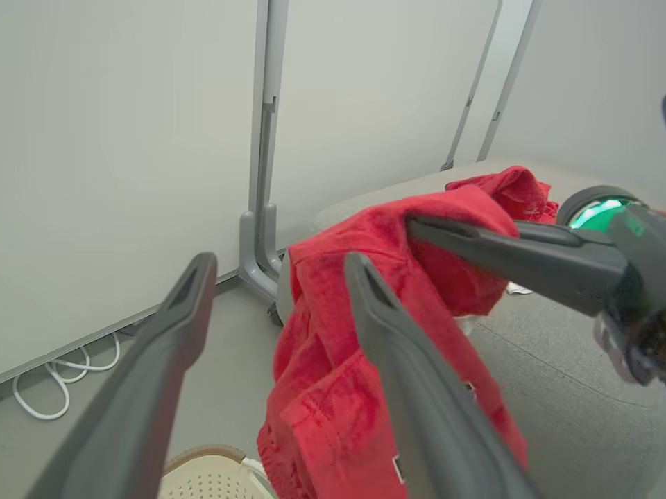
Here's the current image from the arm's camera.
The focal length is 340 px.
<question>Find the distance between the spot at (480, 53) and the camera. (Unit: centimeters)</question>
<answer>Depth: 131.2cm.</answer>
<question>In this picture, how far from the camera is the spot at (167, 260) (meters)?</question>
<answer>0.676m.</answer>
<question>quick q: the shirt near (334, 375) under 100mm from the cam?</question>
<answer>no</answer>
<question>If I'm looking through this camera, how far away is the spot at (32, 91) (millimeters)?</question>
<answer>Depth: 384mm.</answer>
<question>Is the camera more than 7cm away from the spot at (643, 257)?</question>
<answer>yes</answer>
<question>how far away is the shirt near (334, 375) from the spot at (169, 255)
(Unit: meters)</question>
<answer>Close to 0.621m.</answer>
